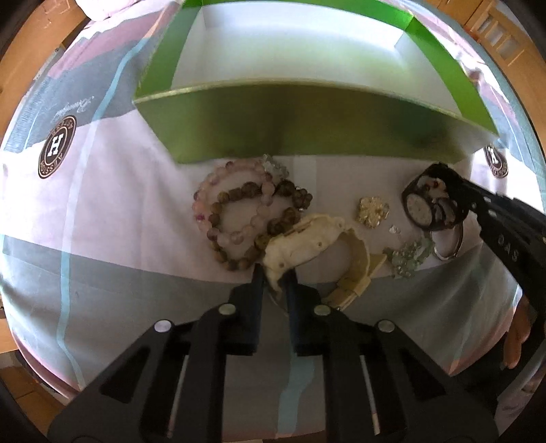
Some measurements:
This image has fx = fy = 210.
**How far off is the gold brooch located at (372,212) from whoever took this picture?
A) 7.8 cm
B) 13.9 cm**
B

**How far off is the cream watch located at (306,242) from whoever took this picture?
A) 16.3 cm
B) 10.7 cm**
B

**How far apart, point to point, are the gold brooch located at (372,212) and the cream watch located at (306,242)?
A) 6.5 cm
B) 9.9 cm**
A

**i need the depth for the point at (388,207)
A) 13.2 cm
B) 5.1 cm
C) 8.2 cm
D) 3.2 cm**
A

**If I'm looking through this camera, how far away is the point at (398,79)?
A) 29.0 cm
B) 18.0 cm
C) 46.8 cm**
B

